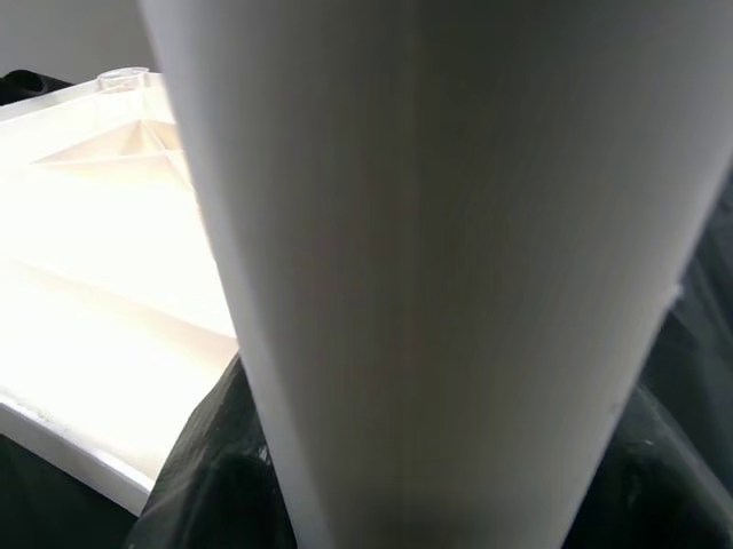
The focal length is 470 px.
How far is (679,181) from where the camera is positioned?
0.053 metres

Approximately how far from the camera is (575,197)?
1.93 inches

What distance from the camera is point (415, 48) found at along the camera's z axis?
42mm

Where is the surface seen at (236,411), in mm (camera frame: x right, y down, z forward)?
(-18, 19, 63)

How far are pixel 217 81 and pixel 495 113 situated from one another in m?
0.030

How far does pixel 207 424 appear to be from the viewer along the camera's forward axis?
2.45 inches

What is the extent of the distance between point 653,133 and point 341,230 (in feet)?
0.114

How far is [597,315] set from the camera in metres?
0.055

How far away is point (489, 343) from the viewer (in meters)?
0.053

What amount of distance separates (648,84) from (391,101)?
0.085ft

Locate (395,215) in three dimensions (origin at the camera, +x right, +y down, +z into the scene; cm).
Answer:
(0.3, -0.6, 4.8)

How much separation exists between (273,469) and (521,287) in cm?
4.0

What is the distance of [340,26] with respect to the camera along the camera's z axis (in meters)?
0.042

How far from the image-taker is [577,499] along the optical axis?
61 mm

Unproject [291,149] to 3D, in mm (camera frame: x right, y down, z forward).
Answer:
(-8, -13, 50)

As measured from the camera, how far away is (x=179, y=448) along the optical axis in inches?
2.42

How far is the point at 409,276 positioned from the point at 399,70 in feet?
0.069

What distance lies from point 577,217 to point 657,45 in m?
0.018
